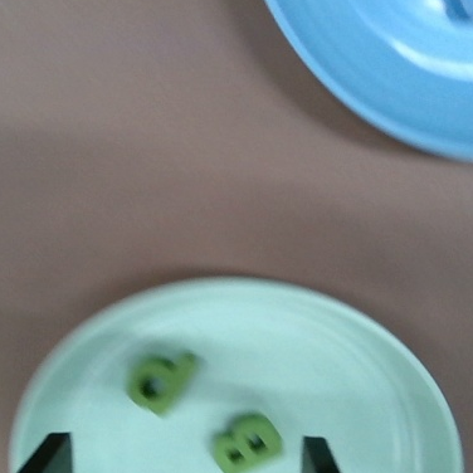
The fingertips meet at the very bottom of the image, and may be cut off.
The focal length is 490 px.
Q: Find how much the blue plate at (403, 91) is above or below the end effector axis, per the wrist camera.
A) down: 13 centimeters
B) up: 13 centimeters
A: B
Q: To get my fingers lined up with the pale green plate at (112, 354), which way and how far do I move sideways?
A) right: 4 centimeters
B) left: 4 centimeters
A: B
Q: Looking at the wrist feed, should the fingers be moved up or down to point at the pale green plate at (112, 354)?
A) up
B) down
A: A
Q: If the end effector travels 3 centimeters straight along where it's pointed, does it stop short of the pale green plate at (112, 354)?
A) Yes
B) No
A: A
Q: Where is the blue plate at (403, 91) left-right relative to the gripper fingers, and how far?
A) right: 8 centimeters
B) left: 8 centimeters
A: A
